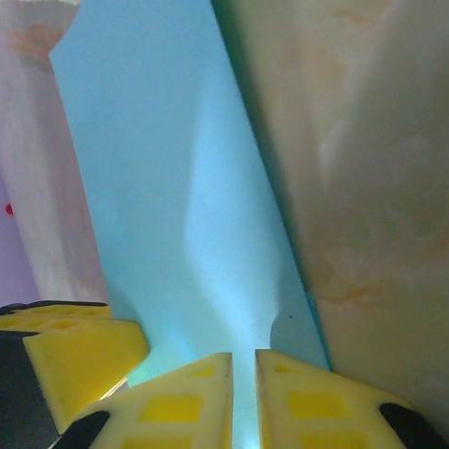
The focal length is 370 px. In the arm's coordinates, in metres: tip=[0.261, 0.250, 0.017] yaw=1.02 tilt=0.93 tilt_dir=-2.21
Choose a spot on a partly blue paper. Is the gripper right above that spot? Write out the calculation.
Partly blue paper: at (198, 264)
Where the gripper would land: (267, 354)
Gap right in the picture ~ -0.024 m
Gap up in the picture ~ 0.019 m
Picture right, in the arm's axes = (cos(yaw), sin(yaw)) = (cos(1.02), sin(1.02)) = (0.523, 0.852)
Picture up, in the arm's axes = (-sin(yaw), cos(yaw)) = (-0.852, 0.523)
Move = gap right * picture right + gap up * picture up = -0.024 * (0.523, 0.852) + 0.019 * (-0.852, 0.523) = (-0.029, -0.011) m
New position = tip + move = (0.261, 0.250) + (-0.029, -0.011) = (0.232, 0.239) m
Distance to move = sqrt((-0.029)**2 + (-0.011)**2) = 0.031 m
Lined up (within 0.02 m)? 0.031 >= 0.02, so no
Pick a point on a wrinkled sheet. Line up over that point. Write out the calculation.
Wrinkled sheet: at (7, 37)
Where the gripper would land: (267, 354)
Gap right in the picture ~ -0.273 m
Gap up in the picture ~ 0.107 m
Picture right, in the arm's axes = (cos(yaw), sin(yaw)) = (cos(1.02), sin(1.02)) = (0.523, 0.852)
Picture up, in the arm's axes = (-sin(yaw), cos(yaw)) = (-0.852, 0.523)
Move = gap right * picture right + gap up * picture up = -0.273 * (0.523, 0.852) + 0.107 * (-0.852, 0.523) = (-0.234, -0.177) m
New position = tip + move = (0.261, 0.250) + (-0.234, -0.177) = (0.027, 0.073) m
Distance to move = sqrt((-0.234)**2 + (-0.177)**2) = 0.293 m
Already lined up (within 0.02 m)? 0.293 >= 0.02, so no
